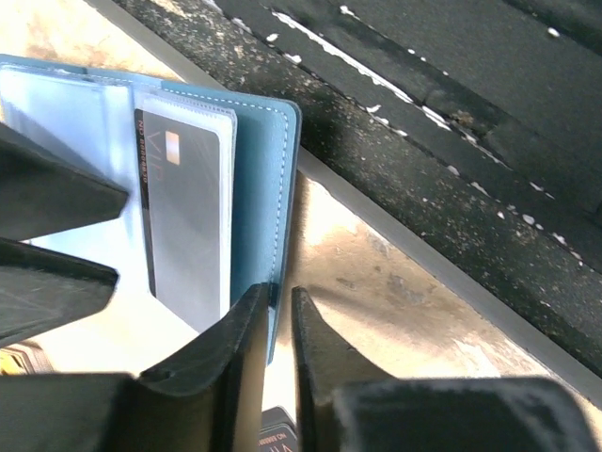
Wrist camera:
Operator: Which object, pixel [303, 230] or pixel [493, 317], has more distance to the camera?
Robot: Pixel [303, 230]
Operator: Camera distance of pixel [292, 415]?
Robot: About 7.2 in
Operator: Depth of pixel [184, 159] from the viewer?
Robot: About 5.6 in
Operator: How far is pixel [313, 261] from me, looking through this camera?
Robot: About 5.8 in
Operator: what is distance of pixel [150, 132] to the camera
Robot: About 6.0 in
